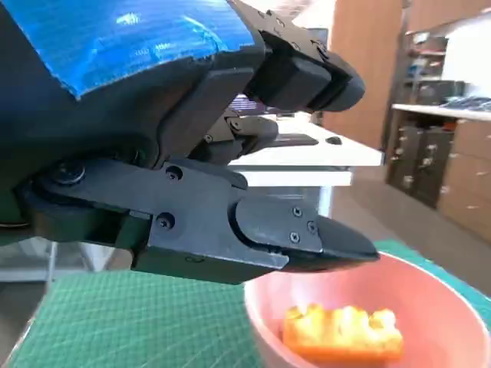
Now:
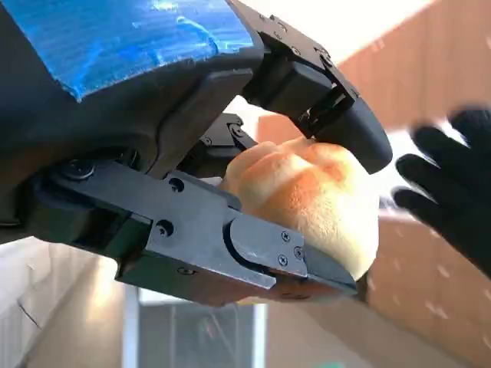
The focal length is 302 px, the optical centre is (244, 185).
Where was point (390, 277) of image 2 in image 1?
[468, 184]
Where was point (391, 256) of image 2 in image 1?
[475, 162]
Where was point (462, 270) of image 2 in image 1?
out of view
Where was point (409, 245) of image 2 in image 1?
out of view
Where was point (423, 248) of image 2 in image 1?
out of view
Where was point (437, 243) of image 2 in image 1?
out of view
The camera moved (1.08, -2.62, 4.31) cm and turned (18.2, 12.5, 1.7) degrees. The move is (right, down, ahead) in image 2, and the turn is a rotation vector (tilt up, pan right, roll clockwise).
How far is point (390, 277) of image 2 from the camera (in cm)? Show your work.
In image 1: (468, 184)
Lens distortion: small
Corrected for the turn = (468, 184) rotated by (-18.2, -12.5, -1.7) degrees = (387, 272)
Parallax in y = 272 - 277 = -5 px, too small to triangulate
Estimated depth ≈ 195.3 cm
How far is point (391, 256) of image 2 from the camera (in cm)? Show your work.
In image 1: (475, 162)
Lens distortion: small
Corrected for the turn = (475, 162) rotated by (-18.2, -12.5, -1.7) degrees = (388, 251)
Parallax in y = 251 - 256 = -5 px, too small to triangulate
Estimated depth ≈ 196.5 cm
